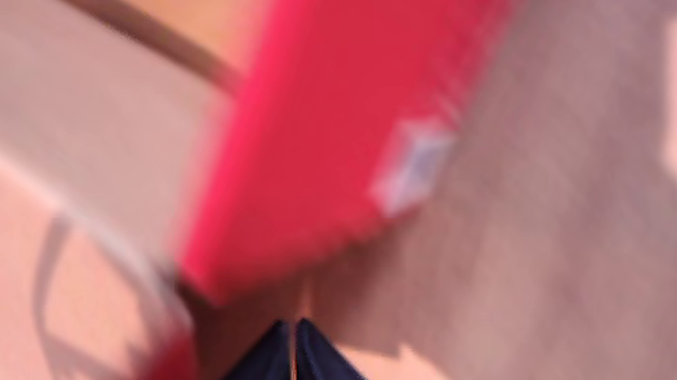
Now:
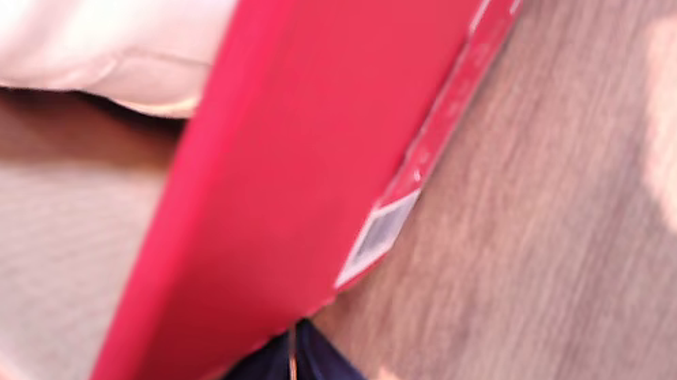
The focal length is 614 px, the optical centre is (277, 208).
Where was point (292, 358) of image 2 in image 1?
on the gripper
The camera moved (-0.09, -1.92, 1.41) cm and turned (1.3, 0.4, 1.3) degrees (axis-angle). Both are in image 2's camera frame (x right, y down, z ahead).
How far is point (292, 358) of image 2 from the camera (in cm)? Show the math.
In image 1: it moves with the camera, so can't triangulate
Depth by eye ≈ 11.6 cm
